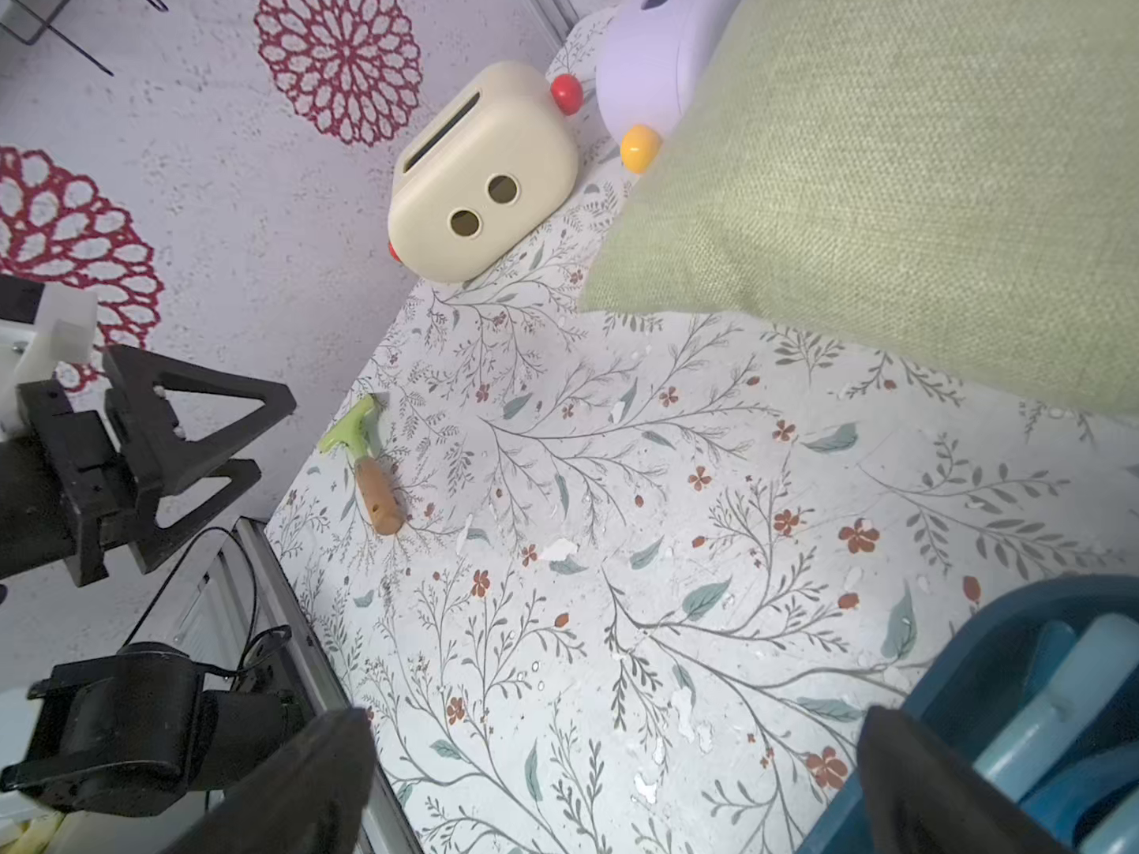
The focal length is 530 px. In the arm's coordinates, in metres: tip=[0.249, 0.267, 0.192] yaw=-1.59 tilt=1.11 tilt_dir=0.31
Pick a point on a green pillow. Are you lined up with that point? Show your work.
Green pillow: pixel (1043, 182)
Spot straight below the gripper: (853, 769)
Error right in the picture: about 0.111 m
Error up in the picture: about 0.139 m
Picture right, in the arm's axes = (cos(yaw), sin(yaw)) = (cos(-1.59), sin(-1.59)) = (-0.019, -1.000)
Picture up, in the arm's axes = (-sin(yaw), cos(yaw)) = (1.000, -0.019)
Move = error right * picture right + error up * picture up = 0.111 * (-0.019, -1.000) + 0.139 * (1.000, -0.019) = (0.137, -0.114) m
Goal = tip + move = (0.249, 0.267) + (0.137, -0.114) = (0.386, 0.153) m
Distance to move = sqrt(0.137^2 + (-0.114)^2) = 0.178 m
Lined up (within 0.02 m)? 0.178 >= 0.02, so no
